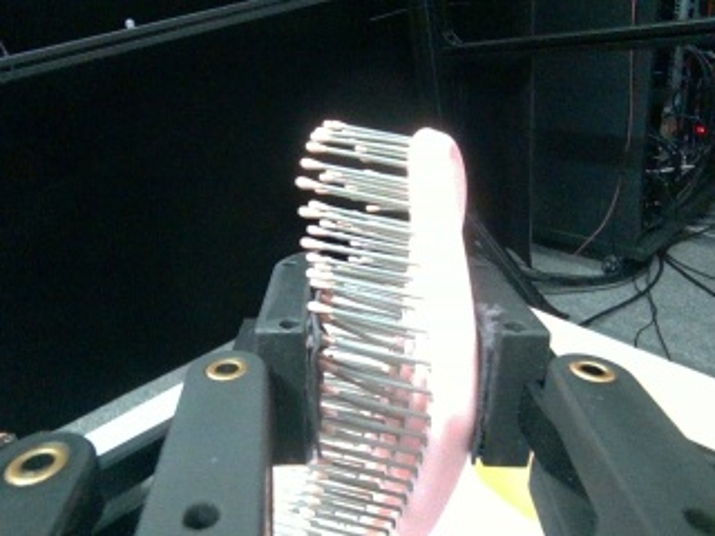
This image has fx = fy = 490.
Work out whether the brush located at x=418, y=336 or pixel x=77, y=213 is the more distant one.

The more distant is pixel x=77, y=213.

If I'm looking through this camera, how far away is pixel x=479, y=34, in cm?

It's 129.1 cm away.

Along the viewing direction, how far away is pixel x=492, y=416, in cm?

8.2 cm from the camera.

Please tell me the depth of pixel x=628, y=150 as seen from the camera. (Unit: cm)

About 135.8 cm.

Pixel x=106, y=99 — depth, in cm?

It's about 95.9 cm away.

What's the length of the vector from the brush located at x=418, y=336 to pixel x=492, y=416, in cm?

Around 1.8 cm, point to point.

